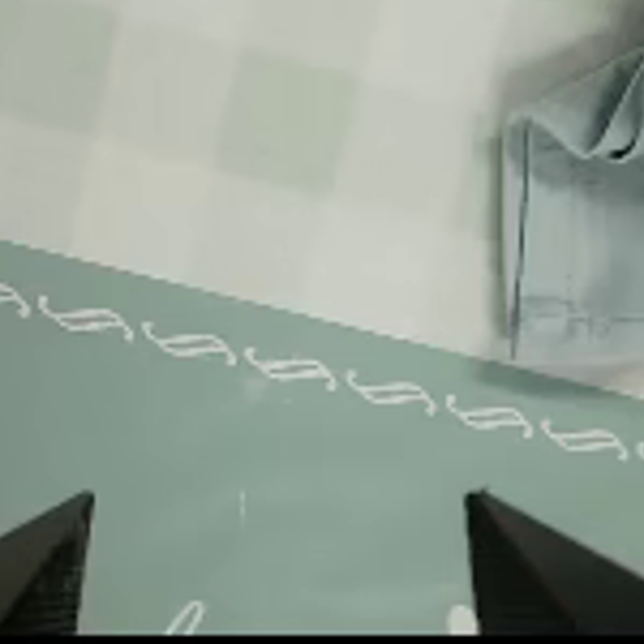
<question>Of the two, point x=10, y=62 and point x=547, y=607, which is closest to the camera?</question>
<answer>point x=547, y=607</answer>
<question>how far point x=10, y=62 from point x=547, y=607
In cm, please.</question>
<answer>roughly 24.3 centimetres</answer>
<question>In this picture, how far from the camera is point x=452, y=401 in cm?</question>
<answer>roughly 34.7 centimetres</answer>
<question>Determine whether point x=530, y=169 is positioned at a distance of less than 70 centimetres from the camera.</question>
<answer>yes</answer>
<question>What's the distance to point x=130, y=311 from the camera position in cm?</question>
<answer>roughly 32.9 centimetres</answer>
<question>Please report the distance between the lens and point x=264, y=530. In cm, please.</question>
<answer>roughly 34.5 centimetres</answer>
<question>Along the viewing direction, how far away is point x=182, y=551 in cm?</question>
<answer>roughly 34.2 centimetres</answer>
